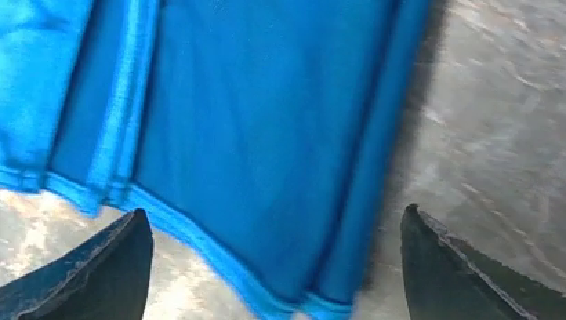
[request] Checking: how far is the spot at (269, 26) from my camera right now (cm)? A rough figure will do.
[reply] 17 centimetres
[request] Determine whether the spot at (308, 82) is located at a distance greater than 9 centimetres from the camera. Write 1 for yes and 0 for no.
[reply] 1
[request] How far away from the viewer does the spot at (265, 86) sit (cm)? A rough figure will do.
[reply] 18 centimetres
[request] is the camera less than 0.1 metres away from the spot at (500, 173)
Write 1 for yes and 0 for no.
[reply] 0
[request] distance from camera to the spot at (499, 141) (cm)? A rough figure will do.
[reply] 15 centimetres
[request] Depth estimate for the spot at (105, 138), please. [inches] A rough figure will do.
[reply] 8 inches
